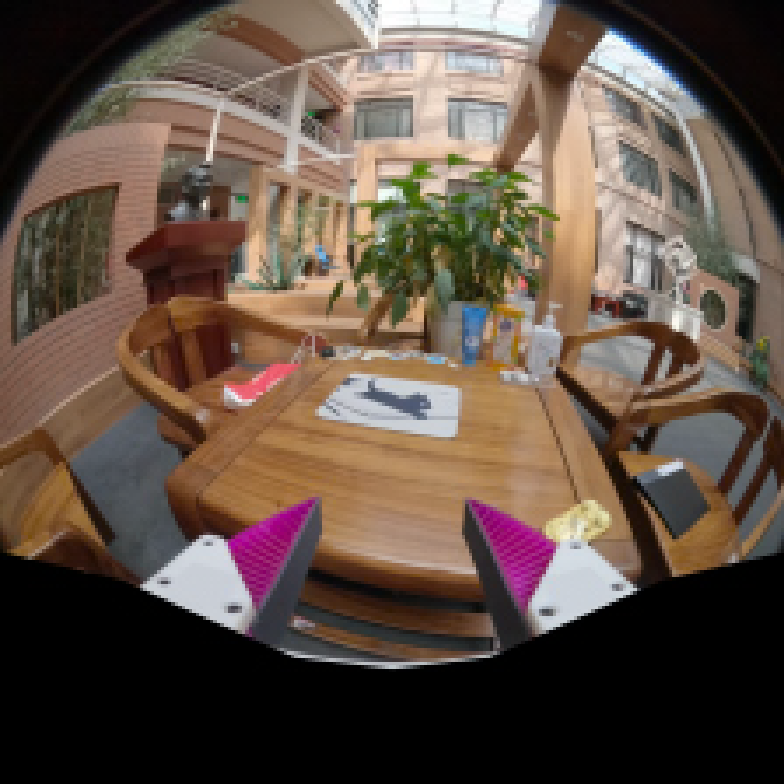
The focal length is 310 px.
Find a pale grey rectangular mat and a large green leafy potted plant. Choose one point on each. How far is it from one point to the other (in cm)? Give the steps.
Pale grey rectangular mat: at (379, 411), depth ≈ 58.0 cm
Large green leafy potted plant: at (456, 239), depth ≈ 114.1 cm
Gap in the image plane ≈ 72.5 cm
Depth gap = 114.1 − 58.0 = 56.1 cm
Distance = √(gap in the image plane² + depth gap²) = √(72.5² + 56.1²) = 91.7 cm
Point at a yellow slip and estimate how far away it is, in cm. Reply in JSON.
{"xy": [582, 523], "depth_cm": 30.3}
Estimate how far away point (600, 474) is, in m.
0.408
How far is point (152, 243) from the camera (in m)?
1.018
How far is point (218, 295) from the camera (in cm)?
161.4
